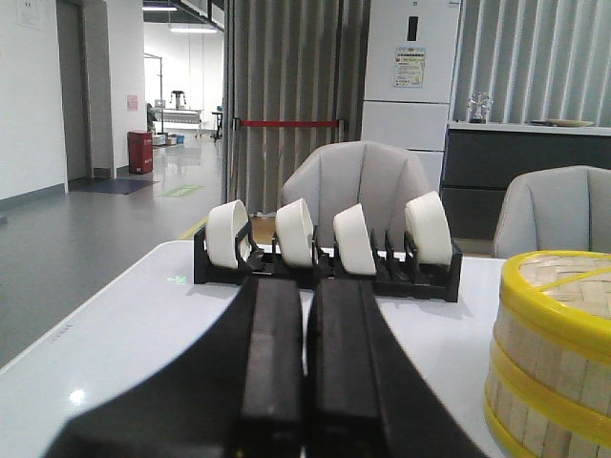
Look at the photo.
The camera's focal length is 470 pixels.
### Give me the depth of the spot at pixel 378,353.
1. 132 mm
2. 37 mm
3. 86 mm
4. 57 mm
3. 86 mm

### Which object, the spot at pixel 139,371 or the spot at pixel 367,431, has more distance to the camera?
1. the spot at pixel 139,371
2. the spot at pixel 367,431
1. the spot at pixel 139,371

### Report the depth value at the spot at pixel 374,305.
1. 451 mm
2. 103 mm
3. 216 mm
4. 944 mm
2. 103 mm

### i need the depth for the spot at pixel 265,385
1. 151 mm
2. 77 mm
2. 77 mm

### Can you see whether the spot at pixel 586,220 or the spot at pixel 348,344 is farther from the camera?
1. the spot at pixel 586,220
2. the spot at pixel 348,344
1. the spot at pixel 586,220

